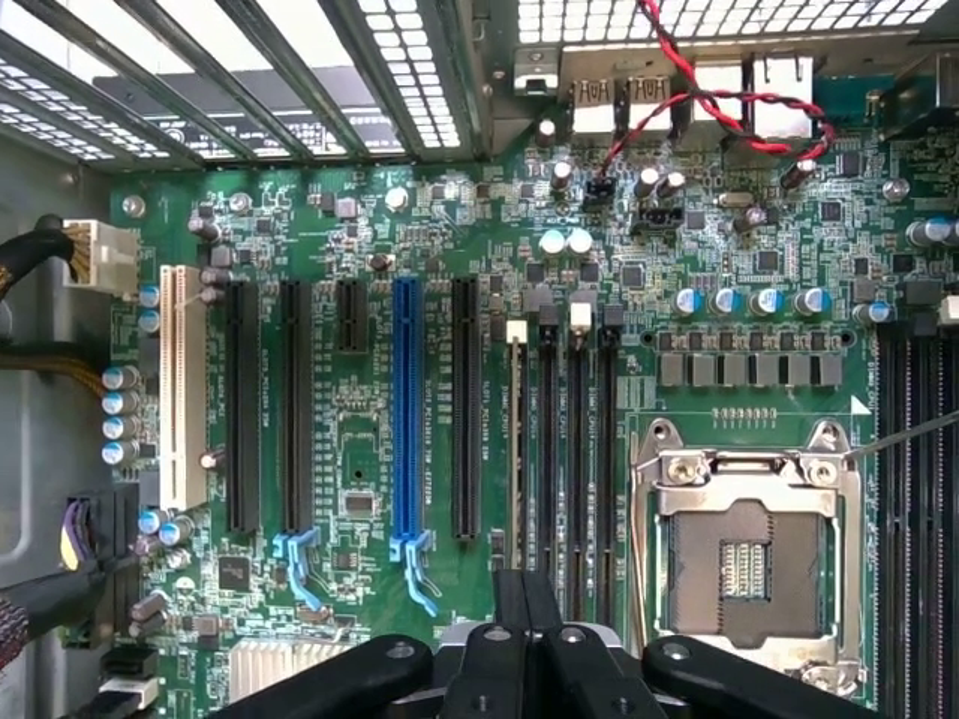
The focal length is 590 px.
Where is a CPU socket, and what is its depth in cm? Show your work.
Pixel: (754, 550)
Edge pixels: (645, 557), (862, 557)
Span in pixels = 862 − 645 = 217 px
Physical span ≈ 7.3 cm
Depth = focal length × physical span / span in pixels = 590 × 7.3 / 217 = 19.8 cm
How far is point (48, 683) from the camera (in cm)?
20.9
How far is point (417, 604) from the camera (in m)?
0.212
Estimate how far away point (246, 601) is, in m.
0.217
